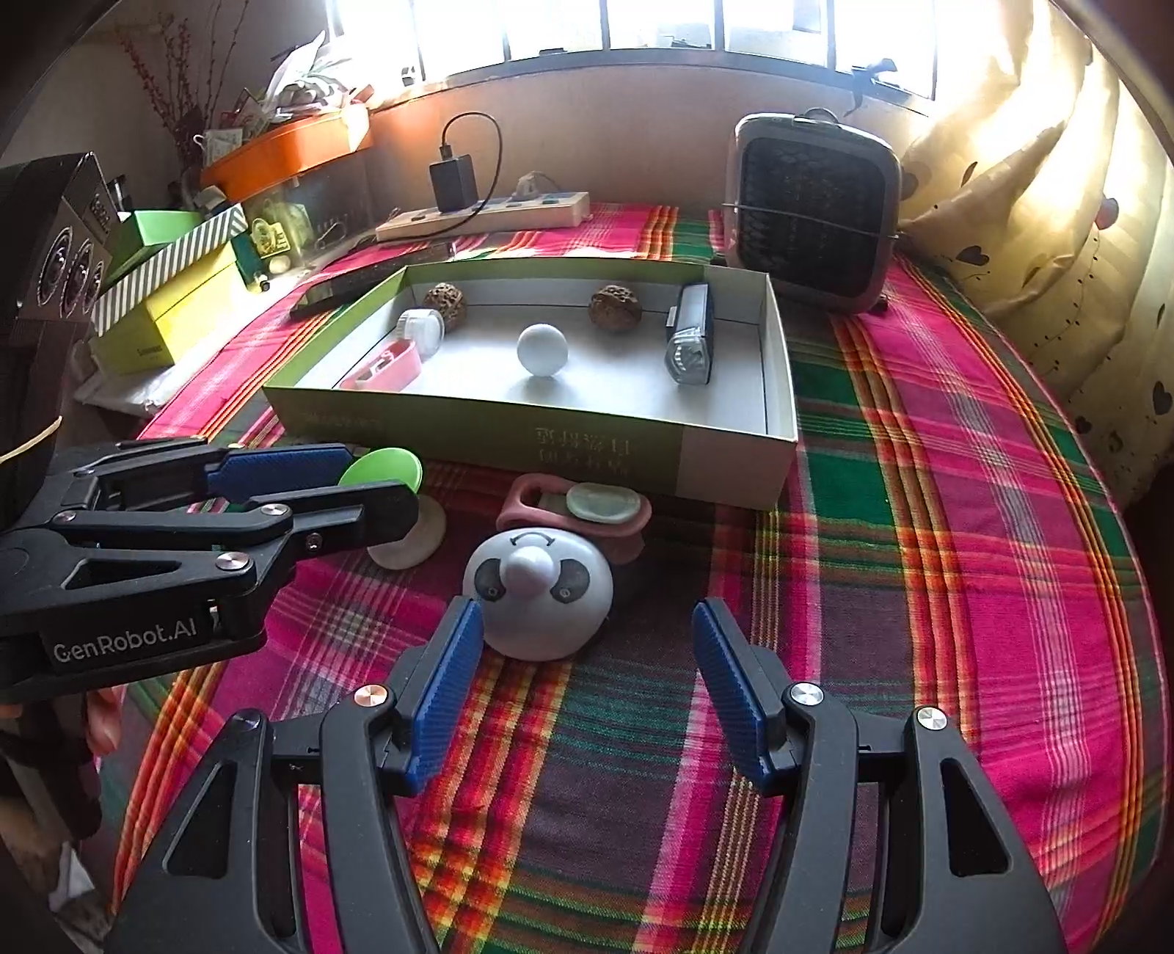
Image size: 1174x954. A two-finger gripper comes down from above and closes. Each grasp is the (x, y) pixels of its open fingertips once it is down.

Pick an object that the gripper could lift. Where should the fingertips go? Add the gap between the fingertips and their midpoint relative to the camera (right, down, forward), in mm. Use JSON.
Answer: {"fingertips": [[496, 371], [594, 361]], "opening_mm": 49, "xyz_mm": [-20, -63, 219]}

